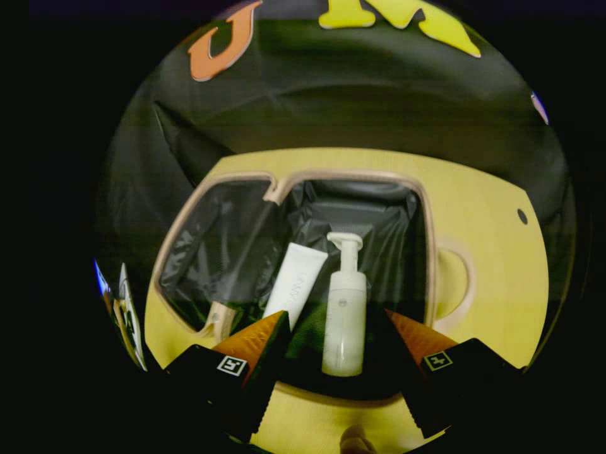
the spot at pixel (181,183) or the suitcase handle @ (455,287) in front = suitcase handle @ (455,287)
the spot at pixel (416,231) depth value (cm) = 24
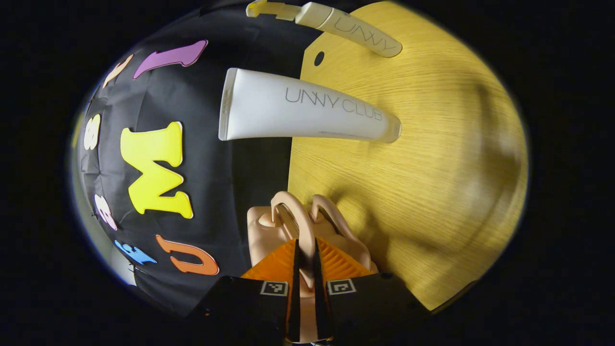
the spot at pixel (345,62) or the spot at pixel (404,212) in front = spot at pixel (404,212)
the spot at pixel (220,216) depth value (cm) = 40
